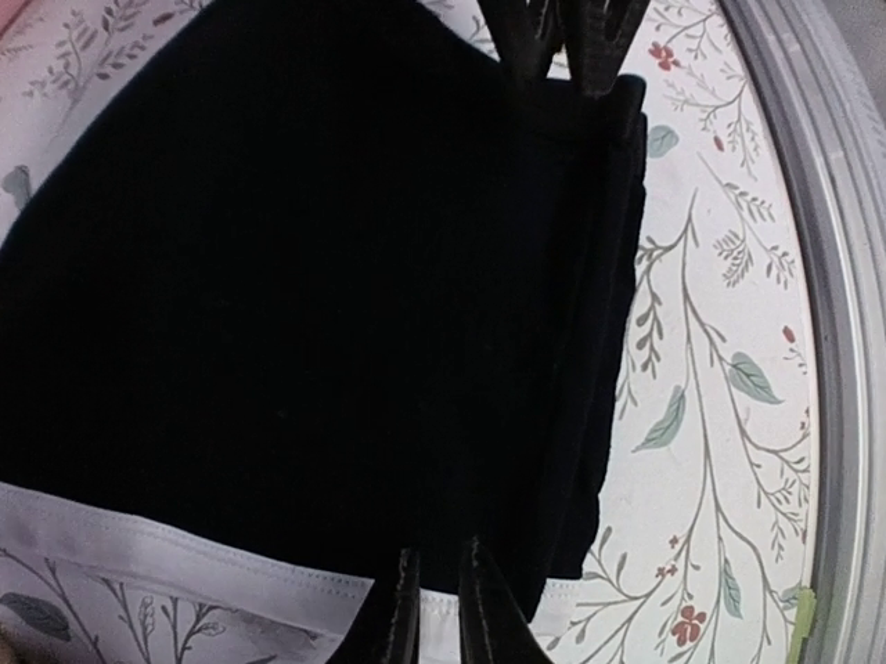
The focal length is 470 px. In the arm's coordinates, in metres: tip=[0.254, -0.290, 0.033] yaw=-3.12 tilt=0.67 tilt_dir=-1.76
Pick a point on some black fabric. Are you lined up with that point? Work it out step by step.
Black fabric: at (319, 284)
Going straight down, the gripper lands at: (427, 540)
Offset right in the picture ≈ -0.030 m
Offset up in the picture ≈ 0.068 m
Picture right, in the arm's axes = (cos(yaw), sin(yaw)) = (cos(-3.12), sin(-3.12)) = (-1.000, -0.022)
Picture up, in the arm's axes = (-sin(yaw), cos(yaw)) = (0.022, -1.000)
Move = offset right × picture right + offset up × picture up = -0.030 × (-1.000, -0.022) + 0.068 × (0.022, -1.000) = (0.031, -0.067) m
New position = tip + move = (0.254, -0.290) + (0.031, -0.067) = (0.285, -0.357) m
Distance to move = √(0.031² + (-0.067)²) = 0.074 m
Lined up (within 0.02 m)? 0.074 ≥ 0.02, so no
